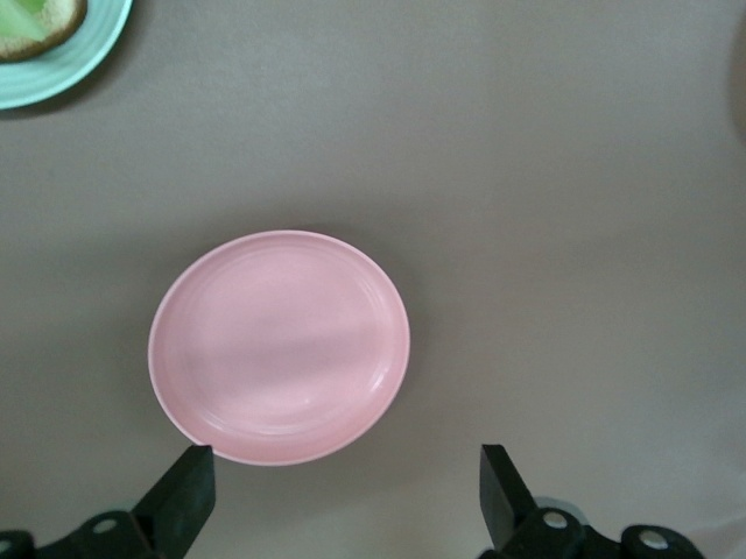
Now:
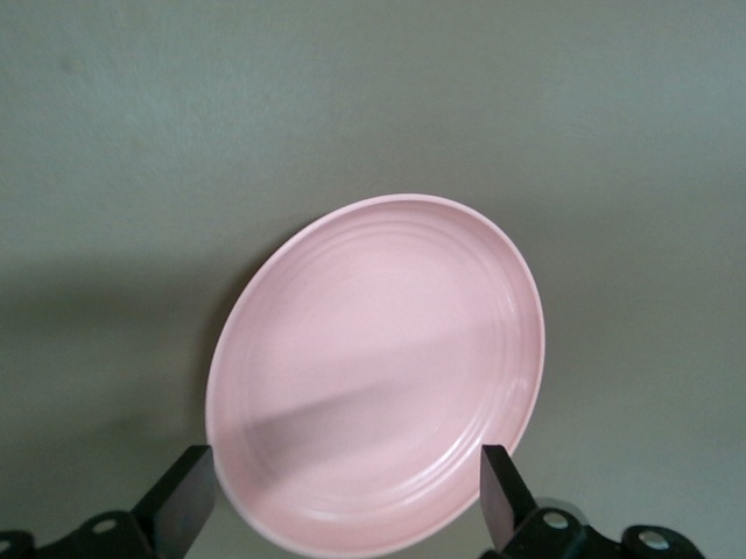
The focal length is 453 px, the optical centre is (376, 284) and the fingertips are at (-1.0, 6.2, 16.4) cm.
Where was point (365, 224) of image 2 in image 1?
[259, 247]
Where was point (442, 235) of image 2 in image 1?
[324, 252]
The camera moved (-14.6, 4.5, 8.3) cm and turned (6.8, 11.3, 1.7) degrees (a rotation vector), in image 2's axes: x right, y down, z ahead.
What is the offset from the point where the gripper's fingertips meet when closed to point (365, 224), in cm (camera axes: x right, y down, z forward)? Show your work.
In image 1: (259, 247)
Lens distortion: small
Corrected for the turn = (259, 247) rotated by (-6.8, -11.3, -1.7) degrees = (157, 305)
Shift in x = 157 - 365 = -208 px
Pixels from centre = 157 - 376 = -219 px
Depth = (focal length * move right - pixels from centre * move ahead) / shift = (453 * (-14.6) - (-219) * 8.3) / (-208) = (-6613.8 - (-1817.7)) / (-208) = -4796.1 / (-208) = 23.1 cm
Right of the camera = (x - centre x) * depth / focal length = (365 - 376) * 23.1 / 453 = -0.6 cm
Down from the camera = (y - centre y) * depth / focal length = (224 - 284) * 23.1 / 453 = -3.1 cm
Offset = (right, down, depth) - fingertips = (-0.6, -3.1, 23.1) - (-1.0, 6.2, 16.4) = (0.4, -9.3, 6.7) cm
Between the fingers? no
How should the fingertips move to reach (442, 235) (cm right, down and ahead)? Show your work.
In image 1: (324, 252)
Lens distortion: small
Corrected for the turn = (324, 252) rotated by (-6.8, -11.3, -1.7) degrees = (230, 309)
Shift in x = 230 - 442 = -212 px
Pixels from centre = 230 - 376 = -146 px
Depth = (focal length * move right - pixels from centre * move ahead) / shift = (453 * (-14.6) - (-146) * 8.3) / (-212) = (-6613.8 - (-1211.8)) / (-212) = -5402 / (-212) = 25.5 cm
Right of the camera = (x - centre x) * depth / focal length = (442 - 376) * 25.5 / 453 = 3.7 cm
Down from the camera = (y - centre y) * depth / focal length = (235 - 284) * 25.5 / 453 = -2.8 cm
Offset = (right, down, depth) - fingertips = (3.7, -2.8, 25.5) - (-1.0, 6.2, 16.4) = (4.7, -9.0, 9.1) cm
Between the fingers? no
